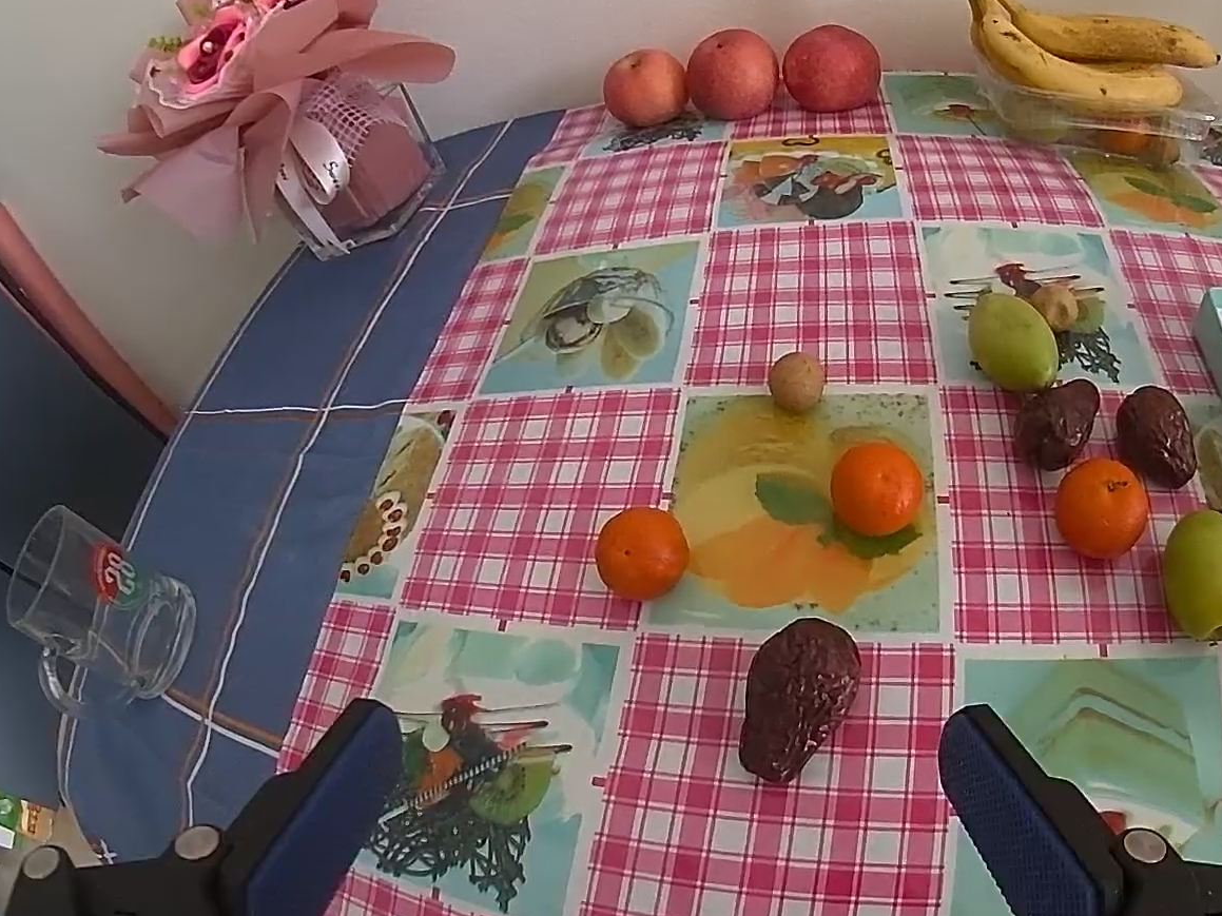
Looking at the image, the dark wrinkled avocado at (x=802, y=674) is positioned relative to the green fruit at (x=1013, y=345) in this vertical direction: down.
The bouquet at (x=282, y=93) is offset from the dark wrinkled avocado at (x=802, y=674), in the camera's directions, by 28.0 cm to the left, 31.1 cm up and 8.7 cm forward.
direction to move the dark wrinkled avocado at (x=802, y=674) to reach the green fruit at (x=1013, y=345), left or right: right
